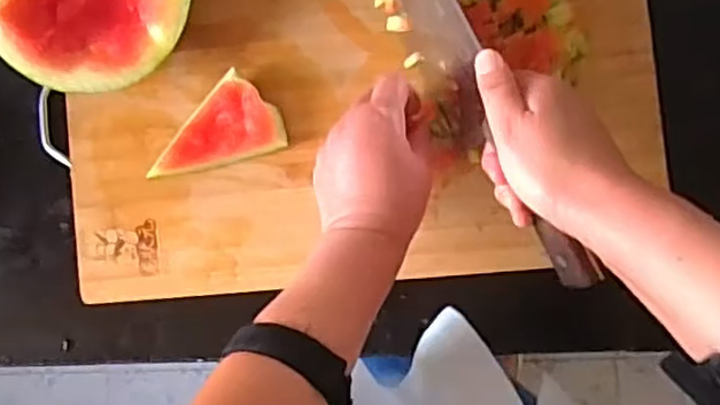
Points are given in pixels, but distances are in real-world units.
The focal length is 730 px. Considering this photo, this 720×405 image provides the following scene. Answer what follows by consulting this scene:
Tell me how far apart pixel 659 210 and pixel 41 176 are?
0.427 meters

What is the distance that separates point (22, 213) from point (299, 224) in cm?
22.1

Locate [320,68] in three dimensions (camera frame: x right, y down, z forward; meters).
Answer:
(-0.032, -0.099, 0.541)

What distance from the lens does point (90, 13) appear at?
50.2 centimetres

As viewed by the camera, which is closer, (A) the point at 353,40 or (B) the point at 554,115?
(B) the point at 554,115

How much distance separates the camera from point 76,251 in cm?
53.1

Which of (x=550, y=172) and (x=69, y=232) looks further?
(x=69, y=232)

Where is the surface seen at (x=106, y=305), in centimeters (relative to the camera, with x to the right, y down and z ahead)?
(-19.6, 7.9, 53.8)

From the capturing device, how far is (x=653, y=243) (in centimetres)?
37.2

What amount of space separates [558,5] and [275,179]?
0.232 meters

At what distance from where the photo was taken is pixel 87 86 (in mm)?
497

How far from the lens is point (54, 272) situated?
547 mm

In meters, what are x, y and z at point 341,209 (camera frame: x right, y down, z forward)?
(-0.014, 0.004, 0.468)

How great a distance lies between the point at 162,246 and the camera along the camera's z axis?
534mm

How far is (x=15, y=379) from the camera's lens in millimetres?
1283

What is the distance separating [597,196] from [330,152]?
167 mm

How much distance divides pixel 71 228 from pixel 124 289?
2.51 inches

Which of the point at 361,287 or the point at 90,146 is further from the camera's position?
the point at 90,146

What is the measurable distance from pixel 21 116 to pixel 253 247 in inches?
8.36

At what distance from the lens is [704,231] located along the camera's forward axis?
1.210ft

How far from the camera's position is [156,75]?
0.540 metres
